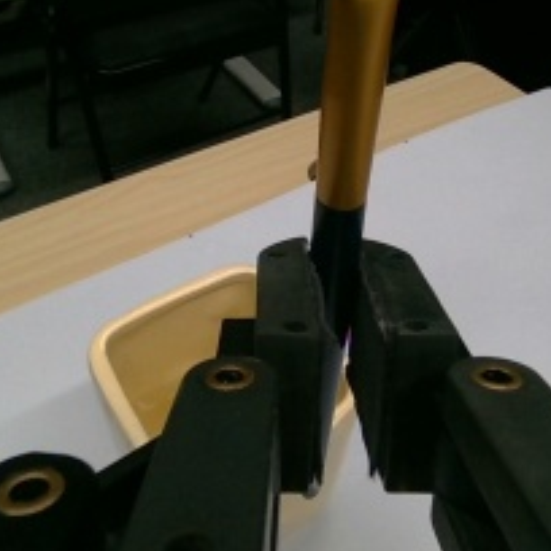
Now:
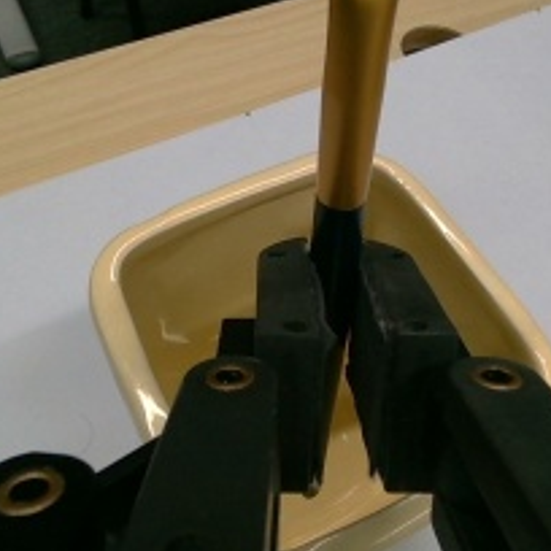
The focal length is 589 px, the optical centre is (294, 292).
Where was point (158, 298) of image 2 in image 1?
[131, 364]
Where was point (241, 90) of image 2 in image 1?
[188, 216]
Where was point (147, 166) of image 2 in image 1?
[118, 280]
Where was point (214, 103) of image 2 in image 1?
[167, 228]
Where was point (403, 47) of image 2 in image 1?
[311, 173]
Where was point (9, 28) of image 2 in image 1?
out of view
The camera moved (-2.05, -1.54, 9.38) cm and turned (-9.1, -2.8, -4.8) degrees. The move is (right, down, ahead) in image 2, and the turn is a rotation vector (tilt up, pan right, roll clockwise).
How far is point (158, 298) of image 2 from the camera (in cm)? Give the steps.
Same point in image 1: (131, 364)
Lens distortion: small
With the camera's turn undone = (131, 364) rotated by (9.1, 2.8, 4.8) degrees = (161, 257)
Parallax in y = 257 - 298 = -41 px
Pixels from centre = 257 - 292 = -35 px
Depth = (focal length × move down - pixels from centre × move ahead) / parallax = (589 × (-1.54) - (-35) × 9.38) / (-41) = (-907.06 - (-328.3)) / (-41) = -578.76 / (-41) = 14.1 cm
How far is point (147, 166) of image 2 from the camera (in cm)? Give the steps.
Same point in image 1: (118, 280)
Lens distortion: small
With the camera's turn undone = (118, 280) rotated by (9.1, 2.8, 4.8) degrees = (152, 173)
Parallax in y = 173 - 166 = 7 px, too small to triangulate
Depth by eye ≈ 28.3 cm
